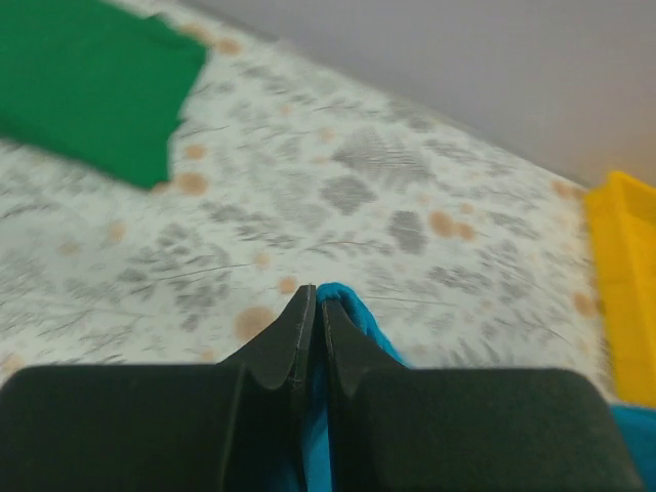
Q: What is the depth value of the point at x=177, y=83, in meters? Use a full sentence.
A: From the lens, the point at x=177, y=83 is about 0.416 m away.
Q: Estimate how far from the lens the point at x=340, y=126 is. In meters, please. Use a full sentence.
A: The z-distance from the camera to the point at x=340, y=126 is 0.516 m.
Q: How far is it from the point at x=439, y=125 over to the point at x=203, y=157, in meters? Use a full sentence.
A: The point at x=439, y=125 and the point at x=203, y=157 sit about 0.359 m from each other.
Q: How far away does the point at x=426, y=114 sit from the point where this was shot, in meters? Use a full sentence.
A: The point at x=426, y=114 sits 0.597 m from the camera.
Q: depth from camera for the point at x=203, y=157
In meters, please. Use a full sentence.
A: The range from the camera to the point at x=203, y=157 is 0.421 m.
